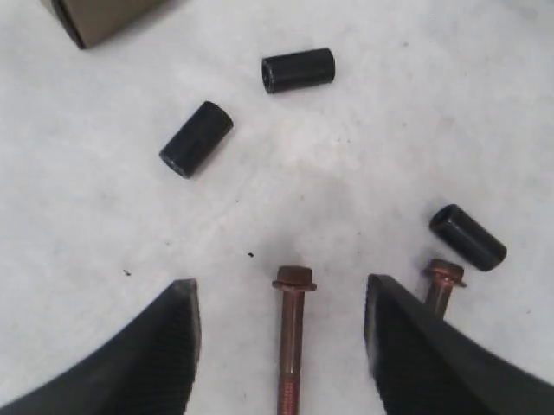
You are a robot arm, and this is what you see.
Calculate the distance from the spot at (516,137) to the counter at (371,156).
8.4 cm
Looking at this photo, what's the depth of the loose bolt at (291,345)?
18.7 cm
How far are the spot at (231,175) and the loose bolt at (291,345) from each other?
8.2 cm
I'm trying to tell which is farther from the camera, the spot at (473,347) or the spot at (494,25).
the spot at (494,25)
Distance of the spot at (149,186) relative to the spot at (473,347)?
15.2 cm
What's the depth of the counter at (371,156) in this frame?
21.6 cm
